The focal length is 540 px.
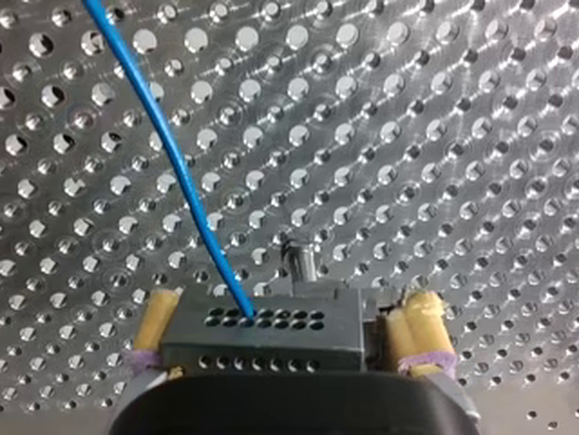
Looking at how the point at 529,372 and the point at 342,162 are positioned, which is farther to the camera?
the point at 529,372

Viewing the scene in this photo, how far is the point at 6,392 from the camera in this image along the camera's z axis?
0.297 meters

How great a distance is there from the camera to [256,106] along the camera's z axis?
0.754 ft

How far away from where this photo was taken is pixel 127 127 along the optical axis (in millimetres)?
231

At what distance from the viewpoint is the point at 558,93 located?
0.234 meters

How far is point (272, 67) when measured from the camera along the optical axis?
22.4cm

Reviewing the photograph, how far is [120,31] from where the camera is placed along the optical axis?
21.5cm

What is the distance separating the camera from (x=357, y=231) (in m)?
0.260

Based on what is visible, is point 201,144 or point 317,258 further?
point 317,258

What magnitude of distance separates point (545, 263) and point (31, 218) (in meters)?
0.248

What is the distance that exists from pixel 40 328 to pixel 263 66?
173 millimetres

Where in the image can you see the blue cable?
[185, 191]

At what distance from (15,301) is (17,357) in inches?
1.36

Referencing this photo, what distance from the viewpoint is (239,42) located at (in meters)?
0.218

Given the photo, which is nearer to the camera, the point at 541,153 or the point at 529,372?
the point at 541,153

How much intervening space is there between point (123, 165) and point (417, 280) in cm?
15.2

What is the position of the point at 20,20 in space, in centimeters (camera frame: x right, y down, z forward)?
(-10.2, -7.5, 21.0)

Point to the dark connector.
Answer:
(265, 330)

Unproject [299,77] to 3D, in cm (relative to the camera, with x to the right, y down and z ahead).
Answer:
(0.4, -5.7, 22.5)
